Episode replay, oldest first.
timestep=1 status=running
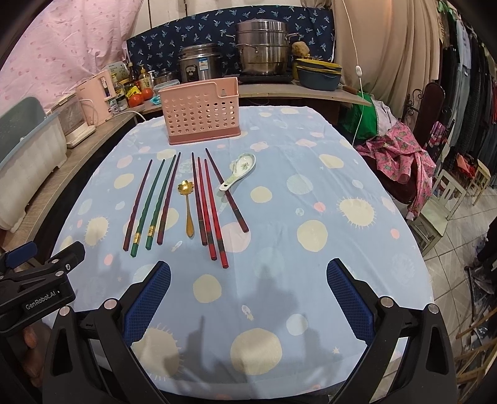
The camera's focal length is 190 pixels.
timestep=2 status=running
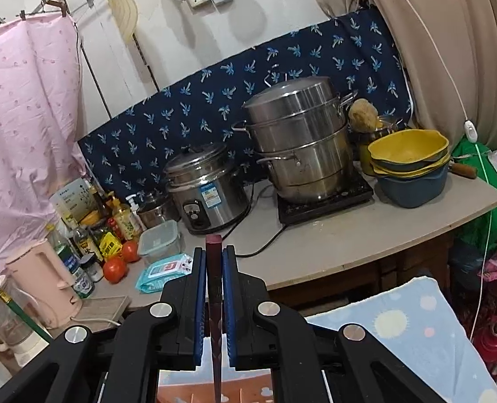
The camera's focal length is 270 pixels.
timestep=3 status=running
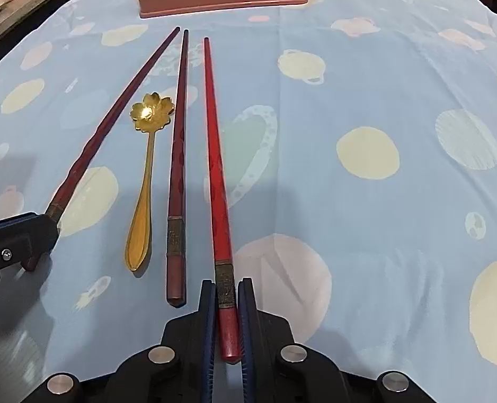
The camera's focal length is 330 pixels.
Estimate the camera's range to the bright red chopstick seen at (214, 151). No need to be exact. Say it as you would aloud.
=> seventeen centimetres
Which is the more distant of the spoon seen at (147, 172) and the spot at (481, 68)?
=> the spot at (481, 68)
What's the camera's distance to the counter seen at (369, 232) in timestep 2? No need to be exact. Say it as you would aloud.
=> sixty-three centimetres
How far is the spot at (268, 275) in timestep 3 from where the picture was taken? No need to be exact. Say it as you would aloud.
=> thirteen centimetres
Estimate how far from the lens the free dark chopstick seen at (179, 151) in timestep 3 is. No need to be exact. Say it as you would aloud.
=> seventeen centimetres
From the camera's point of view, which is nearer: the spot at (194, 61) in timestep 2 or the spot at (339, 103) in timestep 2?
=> the spot at (339, 103) in timestep 2
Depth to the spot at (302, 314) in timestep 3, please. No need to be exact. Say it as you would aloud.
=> twelve centimetres
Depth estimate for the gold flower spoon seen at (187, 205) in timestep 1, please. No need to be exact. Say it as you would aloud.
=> thirty centimetres
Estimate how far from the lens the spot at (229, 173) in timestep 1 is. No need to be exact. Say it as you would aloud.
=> thirty-five centimetres
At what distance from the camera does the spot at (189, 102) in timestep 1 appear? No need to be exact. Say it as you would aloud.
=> thirty-eight centimetres
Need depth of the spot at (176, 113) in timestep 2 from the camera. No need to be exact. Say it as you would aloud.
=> one hundred three centimetres
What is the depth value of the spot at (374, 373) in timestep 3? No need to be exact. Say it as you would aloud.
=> ten centimetres
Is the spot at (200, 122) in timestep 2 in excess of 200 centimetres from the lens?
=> no
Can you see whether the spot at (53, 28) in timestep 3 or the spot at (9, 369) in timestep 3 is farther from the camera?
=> the spot at (53, 28) in timestep 3
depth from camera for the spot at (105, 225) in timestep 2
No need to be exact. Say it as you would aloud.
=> ninety-nine centimetres
